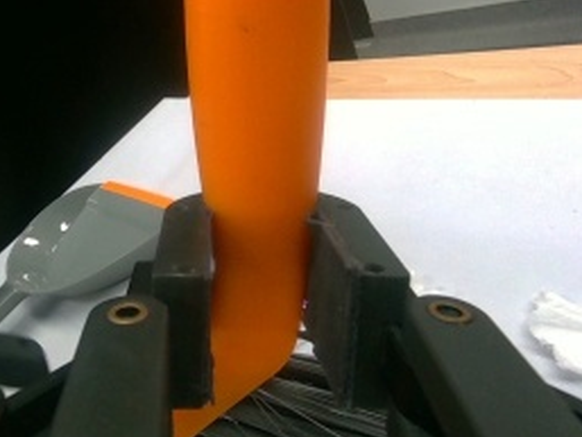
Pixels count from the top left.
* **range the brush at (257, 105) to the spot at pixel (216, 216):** 2.2cm
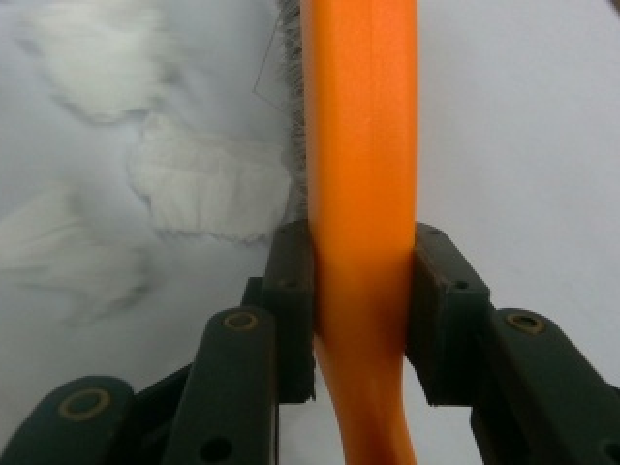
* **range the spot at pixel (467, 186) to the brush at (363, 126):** 10.6cm
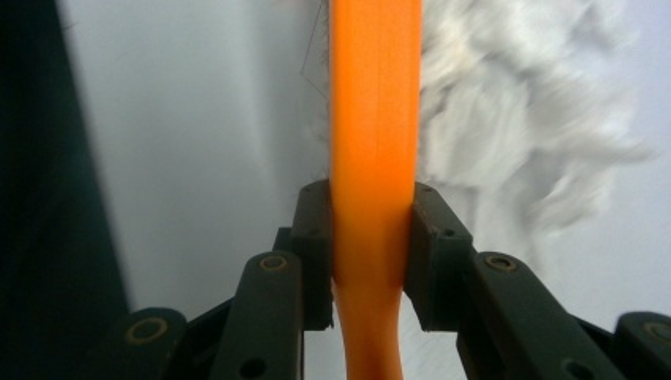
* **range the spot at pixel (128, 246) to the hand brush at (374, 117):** 13.2cm
